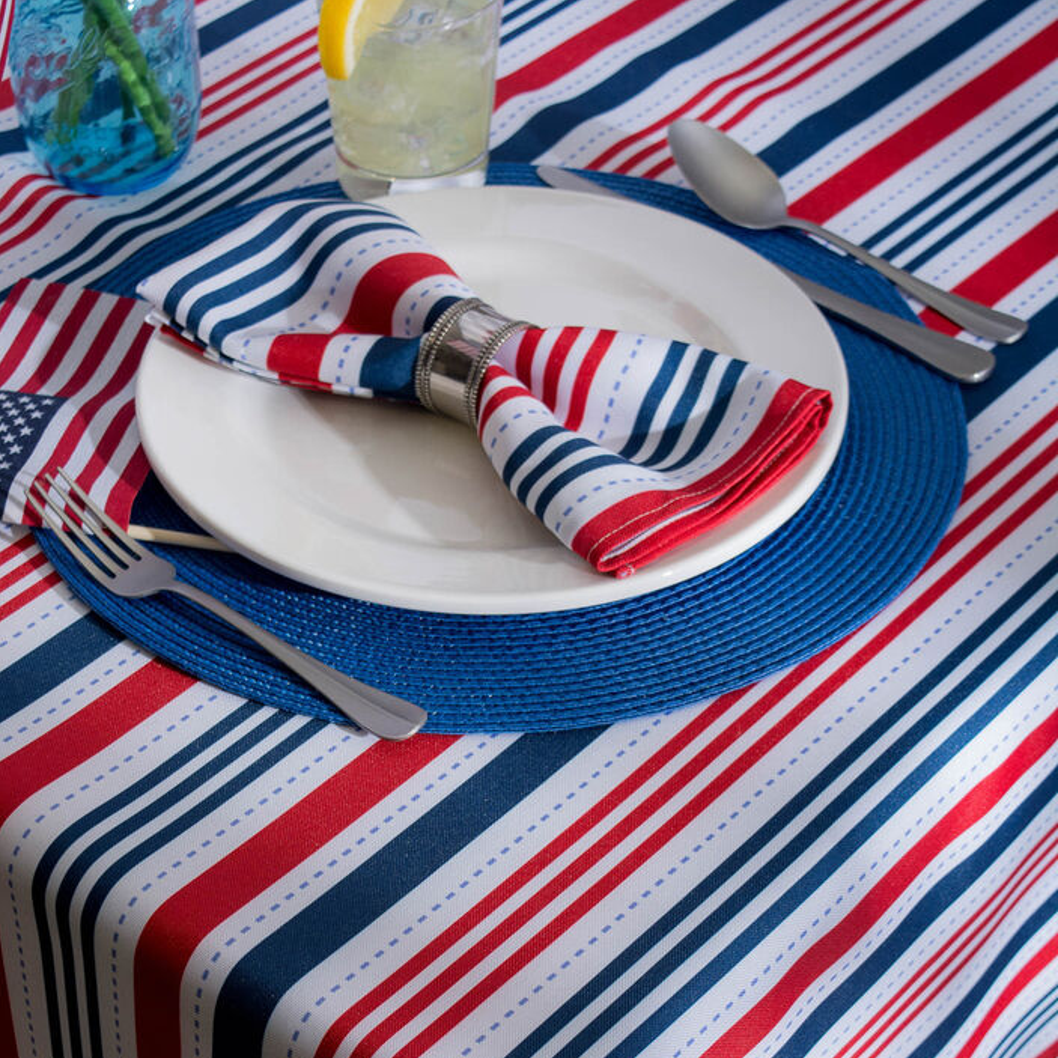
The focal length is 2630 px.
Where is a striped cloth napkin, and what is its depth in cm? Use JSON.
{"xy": [535, 398], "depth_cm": 102.2}
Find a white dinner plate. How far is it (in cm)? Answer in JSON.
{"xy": [435, 470], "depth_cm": 103.7}
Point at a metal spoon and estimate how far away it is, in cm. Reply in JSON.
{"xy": [769, 209], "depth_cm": 117.0}
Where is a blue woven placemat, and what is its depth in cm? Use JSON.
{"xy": [623, 634], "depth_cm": 99.0}
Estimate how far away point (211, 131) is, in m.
1.250
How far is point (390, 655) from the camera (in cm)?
98.2
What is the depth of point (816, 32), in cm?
131.2
